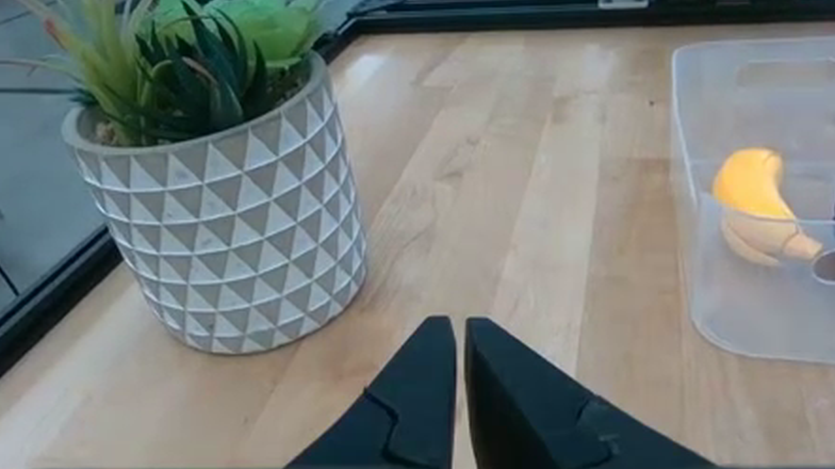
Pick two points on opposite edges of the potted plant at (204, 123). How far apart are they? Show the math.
Actual size ≈ 12.6 cm
Opposite edges: (89, 186), (321, 60)
Size in pixels = √((321 - 89)² + (186 - 60)²) = 264 px
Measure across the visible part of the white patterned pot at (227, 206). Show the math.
Actual size ≈ 12.4 cm
Opposite edges: (116, 242), (354, 187)
Size in pixels = √((354 - 116)² + (242 - 187)²) = 244 px
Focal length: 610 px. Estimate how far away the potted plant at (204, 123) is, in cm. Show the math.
Distance from the camera = focal length · actual size / size in pixels = 610 · 12.6 / 264 = 29.1 cm
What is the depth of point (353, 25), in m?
0.75
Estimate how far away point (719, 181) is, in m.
0.35
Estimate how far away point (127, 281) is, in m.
0.40
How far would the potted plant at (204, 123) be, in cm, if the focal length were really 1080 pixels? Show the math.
Distance from the camera = focal length · actual size / size in pixels = 1080 · 12.6 / 264 = 51.5 cm
